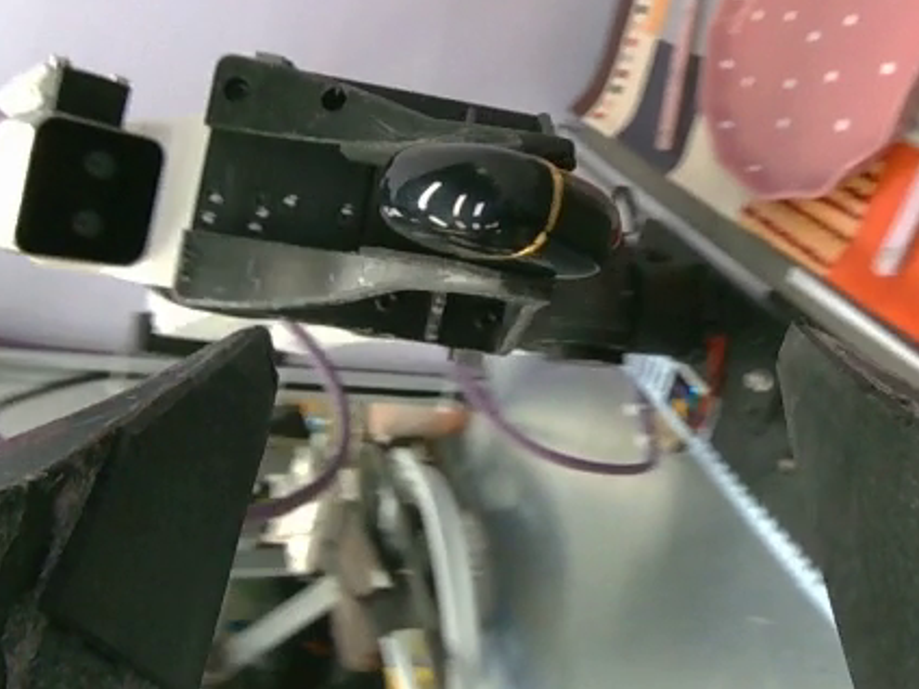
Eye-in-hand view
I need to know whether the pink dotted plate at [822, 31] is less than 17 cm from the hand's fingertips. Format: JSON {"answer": false}
